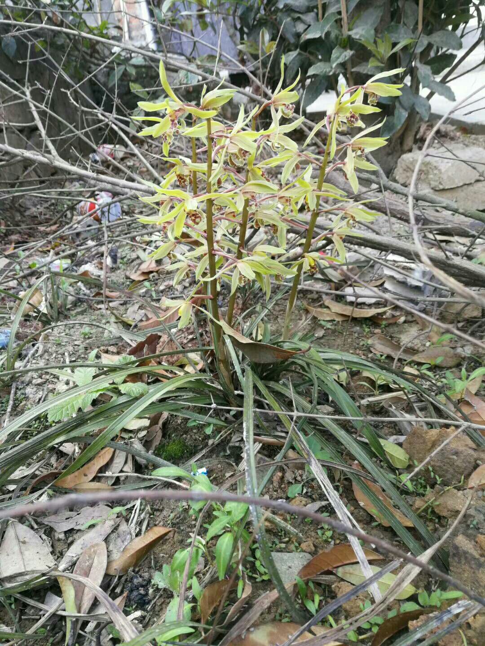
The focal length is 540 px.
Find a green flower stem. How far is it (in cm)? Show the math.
Pixel: (211, 265)
Edge pixels: (205, 120), (231, 389)
Apparent span = sqrt((231 - 205)^2 + (389 - 120)^2) = 270 px
True span: about 33.7 cm
Distance = focal length * true span / apparent span = 540 * 33.7 / 270 = 67.4 cm
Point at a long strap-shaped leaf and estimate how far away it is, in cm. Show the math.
Pixel: (254, 508)
Edge pixels: (246, 370), (295, 620)
Apparent span = sqrt((295 - 246)^2 + (620 - 370)^2) = 255 px
True span: about 23.4 cm
Distance = focal length * true span / apparent span = 540 * 23.4 / 255 = 49.6 cm
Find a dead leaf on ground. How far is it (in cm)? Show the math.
Pixel: (257, 347)
Edge pixels: (218, 323), (302, 353)
Apparent span = sqrt((302 - 218)^2 + (353 - 323)^2) = 89 px
True span: about 10.7 cm
Distance = focal length * true span / apparent span = 540 * 10.7 / 89 = 64.9 cm
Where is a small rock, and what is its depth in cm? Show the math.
Pixel: (447, 455)
Edge pixels: (406, 437), (474, 467)
Apparent span = sqrt((474 - 406)^2 + (467 - 437)^2) = 74 px
True span: about 8.7 cm
Distance = focal length * true span / apparent span = 540 * 8.7 / 74 = 63.5 cm
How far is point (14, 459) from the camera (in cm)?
63.5
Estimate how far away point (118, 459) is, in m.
0.710
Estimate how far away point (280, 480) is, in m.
0.658
